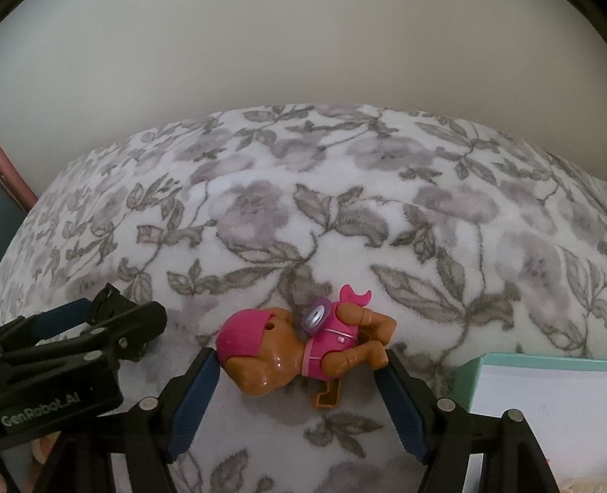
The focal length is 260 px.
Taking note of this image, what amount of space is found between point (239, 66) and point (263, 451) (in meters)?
0.425

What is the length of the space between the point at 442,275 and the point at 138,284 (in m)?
0.214

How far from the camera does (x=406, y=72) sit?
25.7 centimetres

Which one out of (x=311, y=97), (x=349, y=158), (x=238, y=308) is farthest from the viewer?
(x=311, y=97)

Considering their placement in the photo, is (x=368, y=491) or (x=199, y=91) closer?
(x=368, y=491)

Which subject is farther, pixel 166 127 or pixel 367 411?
pixel 166 127

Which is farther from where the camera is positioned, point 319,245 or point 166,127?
point 166,127

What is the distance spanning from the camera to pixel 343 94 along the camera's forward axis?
0.305 metres

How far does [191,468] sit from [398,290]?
6.13 inches

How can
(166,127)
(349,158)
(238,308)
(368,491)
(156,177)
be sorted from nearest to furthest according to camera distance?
(368,491)
(238,308)
(349,158)
(156,177)
(166,127)

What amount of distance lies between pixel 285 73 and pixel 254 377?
359 mm

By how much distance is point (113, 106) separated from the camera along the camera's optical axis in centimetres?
38.2

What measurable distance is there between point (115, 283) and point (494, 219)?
307 mm

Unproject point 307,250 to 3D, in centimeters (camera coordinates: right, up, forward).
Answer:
(0.3, -0.2, 16.5)

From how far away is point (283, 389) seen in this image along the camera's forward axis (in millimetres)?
118

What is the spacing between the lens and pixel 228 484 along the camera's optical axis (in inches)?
3.47

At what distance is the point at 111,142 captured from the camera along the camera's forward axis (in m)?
0.434

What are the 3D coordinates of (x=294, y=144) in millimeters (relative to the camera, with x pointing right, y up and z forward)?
(-8, 100, 243)

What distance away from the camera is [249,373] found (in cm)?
9.1

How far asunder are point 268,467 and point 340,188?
187 millimetres

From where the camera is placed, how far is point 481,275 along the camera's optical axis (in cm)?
13.5

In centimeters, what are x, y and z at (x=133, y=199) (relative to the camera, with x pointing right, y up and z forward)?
(-19.2, 6.1, 25.1)

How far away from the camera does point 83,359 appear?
57mm
